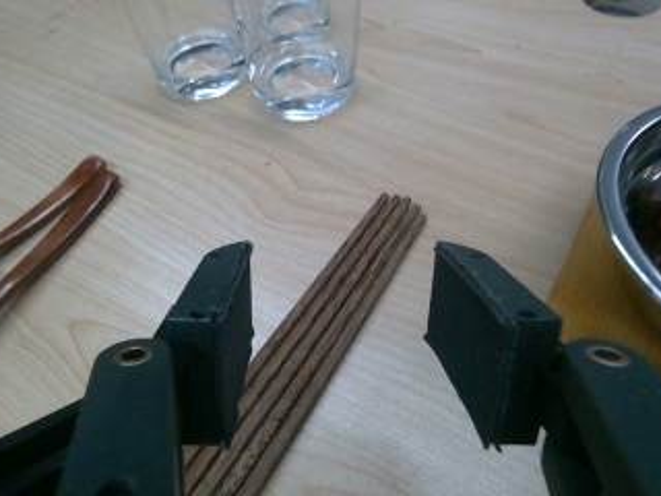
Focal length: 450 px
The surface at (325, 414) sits 16.8cm from the camera.
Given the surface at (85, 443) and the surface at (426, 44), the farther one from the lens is the surface at (426, 44).
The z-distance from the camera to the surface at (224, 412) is 7.6cm.
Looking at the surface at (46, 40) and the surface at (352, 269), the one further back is the surface at (46, 40).
